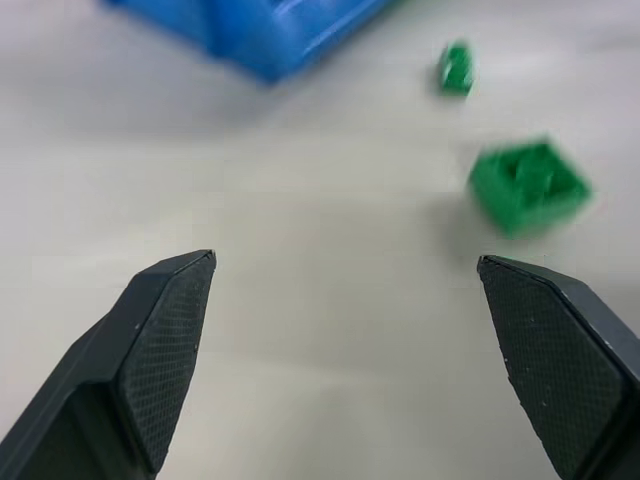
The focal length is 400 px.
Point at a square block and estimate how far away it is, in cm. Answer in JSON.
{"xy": [527, 187], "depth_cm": 15.9}
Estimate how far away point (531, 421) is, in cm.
7.7
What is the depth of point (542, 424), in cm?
7.3
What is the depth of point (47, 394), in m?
0.06
